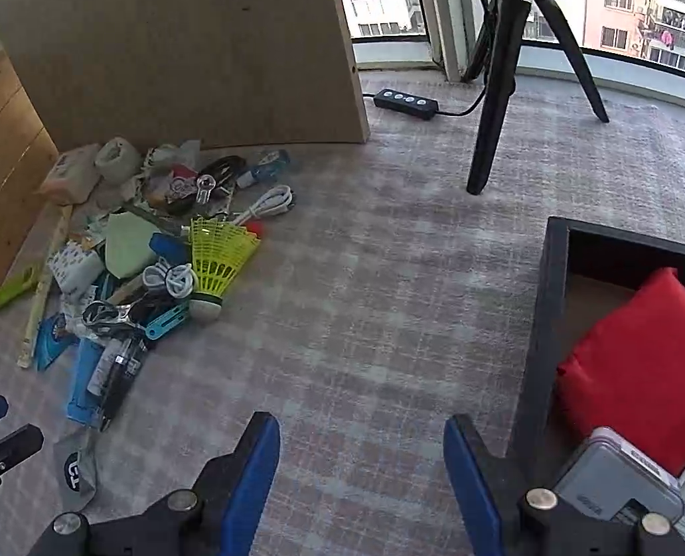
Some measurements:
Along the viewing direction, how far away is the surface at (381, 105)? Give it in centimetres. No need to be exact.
Roughly 39 centimetres.
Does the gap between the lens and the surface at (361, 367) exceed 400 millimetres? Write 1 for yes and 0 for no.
0
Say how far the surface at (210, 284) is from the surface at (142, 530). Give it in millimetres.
Roughly 265 millimetres.
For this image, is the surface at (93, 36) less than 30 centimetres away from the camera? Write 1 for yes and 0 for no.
0
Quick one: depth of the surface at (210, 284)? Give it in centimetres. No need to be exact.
Roughly 31 centimetres.
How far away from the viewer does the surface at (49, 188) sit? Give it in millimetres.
Roughly 484 millimetres.
